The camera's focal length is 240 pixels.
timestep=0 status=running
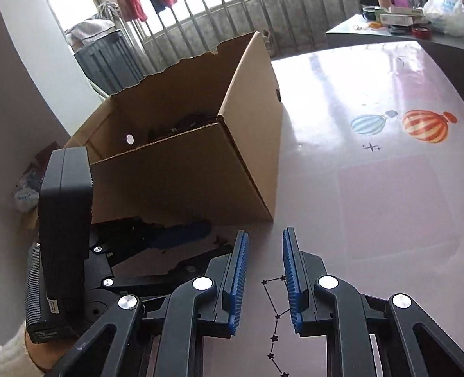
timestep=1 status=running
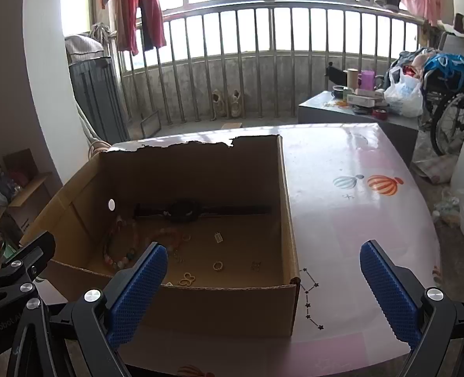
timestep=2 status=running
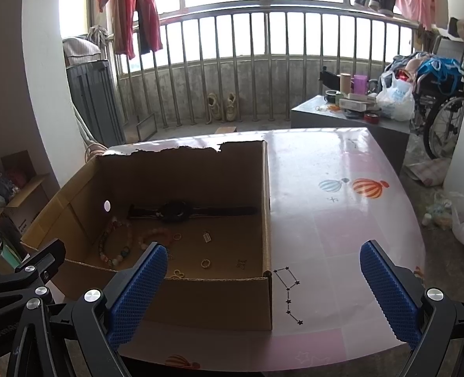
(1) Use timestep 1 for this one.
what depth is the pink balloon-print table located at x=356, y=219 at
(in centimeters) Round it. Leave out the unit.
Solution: 32
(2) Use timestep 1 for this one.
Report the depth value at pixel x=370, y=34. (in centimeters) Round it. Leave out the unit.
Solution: 143
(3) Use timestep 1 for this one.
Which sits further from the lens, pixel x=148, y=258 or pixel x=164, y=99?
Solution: pixel x=164, y=99
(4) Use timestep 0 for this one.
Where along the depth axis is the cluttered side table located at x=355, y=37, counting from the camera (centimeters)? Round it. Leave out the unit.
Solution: 65
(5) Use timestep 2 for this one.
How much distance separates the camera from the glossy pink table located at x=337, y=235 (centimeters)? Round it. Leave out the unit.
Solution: 32
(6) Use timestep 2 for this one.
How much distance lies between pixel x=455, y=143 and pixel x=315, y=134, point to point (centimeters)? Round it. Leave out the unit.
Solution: 120
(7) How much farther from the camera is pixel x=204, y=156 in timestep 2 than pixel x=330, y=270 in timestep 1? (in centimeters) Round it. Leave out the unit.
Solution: 10
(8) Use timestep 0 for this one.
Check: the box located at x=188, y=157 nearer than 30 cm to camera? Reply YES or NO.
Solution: YES.
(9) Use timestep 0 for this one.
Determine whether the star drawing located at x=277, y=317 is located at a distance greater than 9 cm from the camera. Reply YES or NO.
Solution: YES.
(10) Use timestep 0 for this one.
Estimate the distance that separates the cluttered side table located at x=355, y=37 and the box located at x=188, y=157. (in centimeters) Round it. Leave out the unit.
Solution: 85
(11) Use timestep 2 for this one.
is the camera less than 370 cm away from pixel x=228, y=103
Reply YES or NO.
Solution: YES.
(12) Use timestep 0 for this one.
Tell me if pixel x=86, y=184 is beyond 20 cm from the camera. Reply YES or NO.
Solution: NO.
